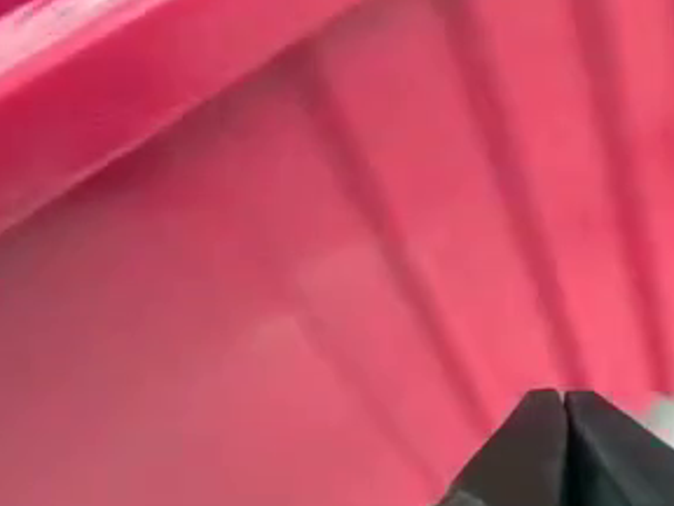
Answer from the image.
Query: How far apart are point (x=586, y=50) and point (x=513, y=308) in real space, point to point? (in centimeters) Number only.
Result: 5.4
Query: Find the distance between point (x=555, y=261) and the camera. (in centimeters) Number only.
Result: 15.8
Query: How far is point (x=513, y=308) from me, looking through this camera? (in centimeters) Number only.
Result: 15.7
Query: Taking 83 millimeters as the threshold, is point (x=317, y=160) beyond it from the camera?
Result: Yes
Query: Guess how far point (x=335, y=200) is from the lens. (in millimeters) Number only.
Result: 122
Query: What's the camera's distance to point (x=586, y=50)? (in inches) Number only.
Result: 5.4
